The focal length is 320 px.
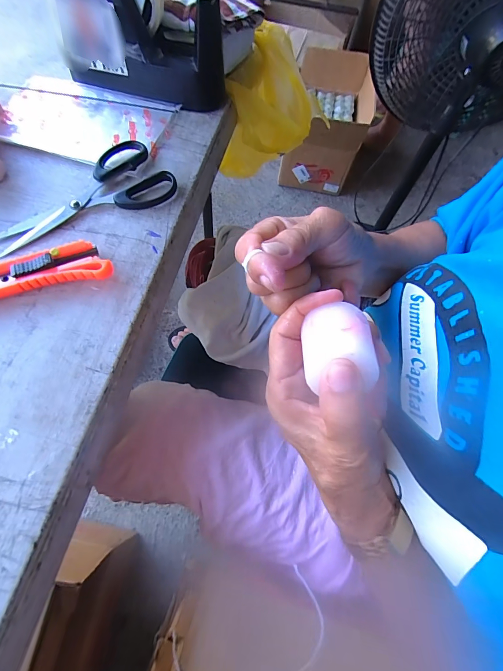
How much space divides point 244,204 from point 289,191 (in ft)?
0.678

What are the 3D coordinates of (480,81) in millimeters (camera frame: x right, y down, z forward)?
(415, -463, 561)

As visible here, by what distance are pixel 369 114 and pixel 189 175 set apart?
1329mm

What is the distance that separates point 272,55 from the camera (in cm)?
45.3

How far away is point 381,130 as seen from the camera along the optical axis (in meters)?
1.337

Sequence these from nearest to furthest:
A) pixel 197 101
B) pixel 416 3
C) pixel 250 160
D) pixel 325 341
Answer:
pixel 325 341 < pixel 197 101 < pixel 250 160 < pixel 416 3

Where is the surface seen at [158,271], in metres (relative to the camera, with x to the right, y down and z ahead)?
(-0.085, -0.059, 0.282)

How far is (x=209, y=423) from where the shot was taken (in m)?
0.331

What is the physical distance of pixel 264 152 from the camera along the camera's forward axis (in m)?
0.462

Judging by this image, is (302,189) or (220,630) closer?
(220,630)

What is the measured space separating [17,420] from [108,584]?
2.580ft

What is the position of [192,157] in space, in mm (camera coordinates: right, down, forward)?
(-65, -197, 334)

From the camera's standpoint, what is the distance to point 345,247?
8.04 inches

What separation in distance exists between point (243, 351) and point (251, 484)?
16.5 centimetres

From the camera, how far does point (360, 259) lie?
22.5 centimetres

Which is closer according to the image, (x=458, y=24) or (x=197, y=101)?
(x=197, y=101)

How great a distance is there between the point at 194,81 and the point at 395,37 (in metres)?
0.588

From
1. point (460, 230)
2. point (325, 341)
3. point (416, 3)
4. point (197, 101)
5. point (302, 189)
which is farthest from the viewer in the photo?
point (302, 189)

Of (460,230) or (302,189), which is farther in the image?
(302,189)

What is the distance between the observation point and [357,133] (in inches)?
40.55

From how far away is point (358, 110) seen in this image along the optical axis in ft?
4.226

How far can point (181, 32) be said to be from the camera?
334mm

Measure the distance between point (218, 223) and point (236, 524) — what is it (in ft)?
3.635
